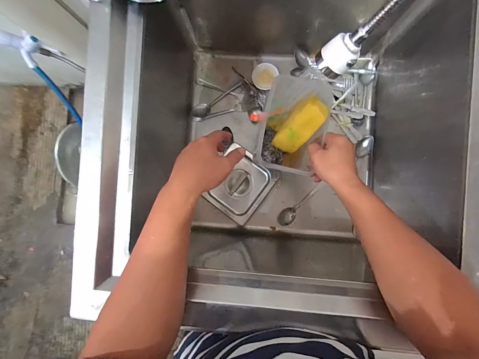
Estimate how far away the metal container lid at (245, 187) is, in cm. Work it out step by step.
Opposite edges: (255, 157), (216, 207)
Real size across the line of sight: about 17.6 cm
Apparent size = sqrt((255 - 216)^2 + (207 - 157)^2) = 63 px
Focal length: about 240 px
Distance from the camera = focal length * real size / apparent size = 240 * 17.6 / 63 = 67.0 cm
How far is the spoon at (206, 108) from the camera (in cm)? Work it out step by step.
Opposite edges: (190, 114), (239, 86)
Real size across the line of sight: about 15.6 cm
Apparent size = sqrt((239 - 190)^2 + (114 - 86)^2) = 56 px
Distance from the camera = focal length * real size / apparent size = 240 * 15.6 / 56 = 66.9 cm
